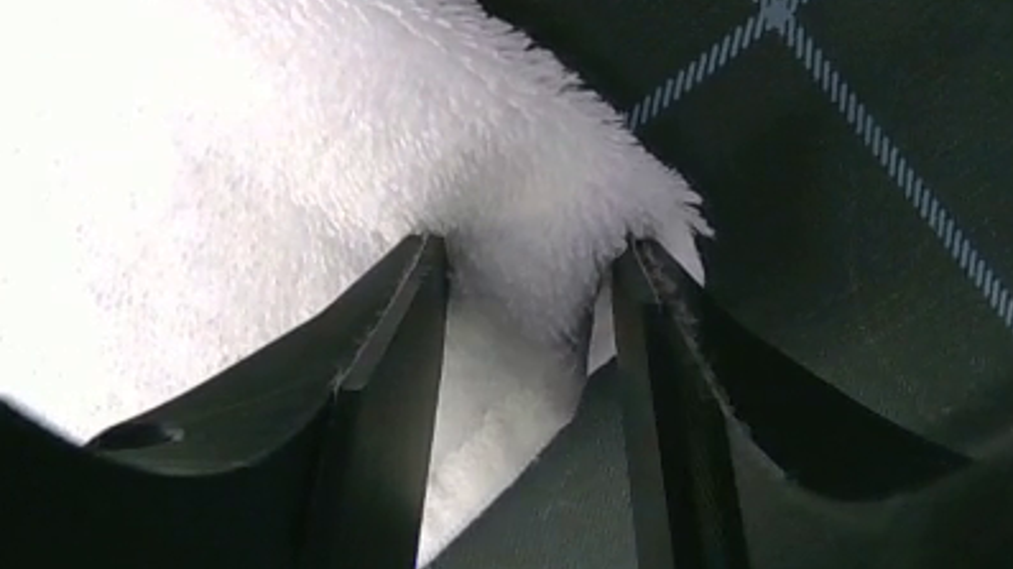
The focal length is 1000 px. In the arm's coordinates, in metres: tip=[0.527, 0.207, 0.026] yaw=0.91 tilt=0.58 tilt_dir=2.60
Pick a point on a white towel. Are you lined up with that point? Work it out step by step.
White towel: pixel (90, 100)
Spot straight below the gripper: (526, 259)
Gap right in the image ≈ -0.065 m
Gap up in the image ≈ 0.022 m
Image right, in the arm's axes = (cos(yaw), sin(yaw)) = (cos(0.91), sin(0.91)) = (0.614, 0.790)
Image up, in the arm's axes = (-sin(yaw), cos(yaw)) = (-0.790, 0.614)
Move = gap right × image right + gap up × image up = -0.065 × (0.614, 0.790) + 0.022 × (-0.790, 0.614) = (-0.057, -0.038) m
Target = tip + move = (0.527, 0.207) + (-0.057, -0.038) = (0.470, 0.169) m
Distance to move = √((-0.057)² + (-0.038)²) = 0.069 m
Lined up (within 0.02 m)? 0.069 ≥ 0.02, so no
